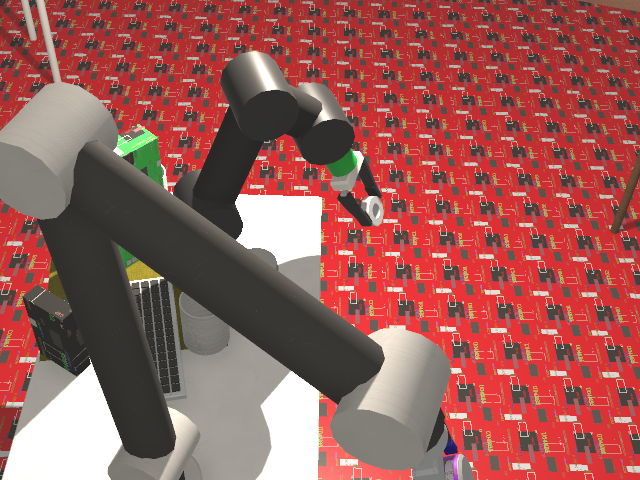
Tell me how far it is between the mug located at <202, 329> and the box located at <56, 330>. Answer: Around 26 cm
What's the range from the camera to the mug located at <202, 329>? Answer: Around 166 cm
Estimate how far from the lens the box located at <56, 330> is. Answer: Around 159 cm
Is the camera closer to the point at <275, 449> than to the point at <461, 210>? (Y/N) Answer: Y
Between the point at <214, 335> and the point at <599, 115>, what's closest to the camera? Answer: The point at <214, 335>
